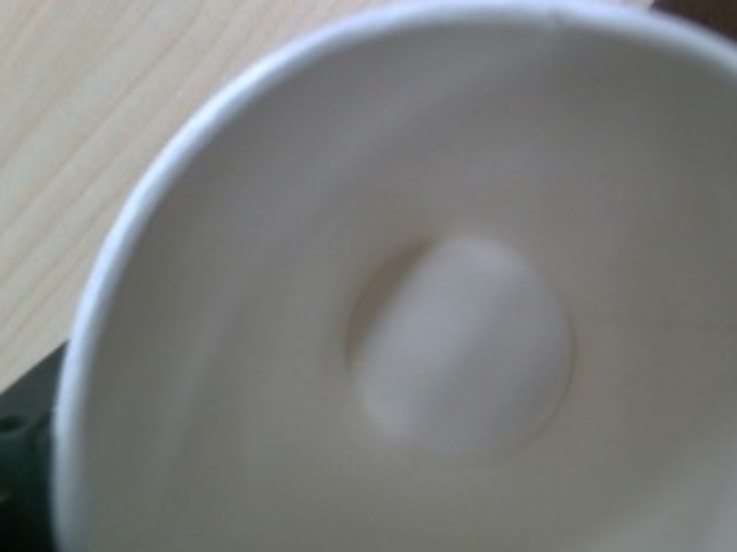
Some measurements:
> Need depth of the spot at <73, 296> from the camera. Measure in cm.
The spot at <73, 296> sits about 17.1 centimeters away.
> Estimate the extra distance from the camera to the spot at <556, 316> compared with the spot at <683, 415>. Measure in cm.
Depth difference is 5.0 centimeters.
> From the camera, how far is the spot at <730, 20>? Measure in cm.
It's about 14.6 centimeters away.
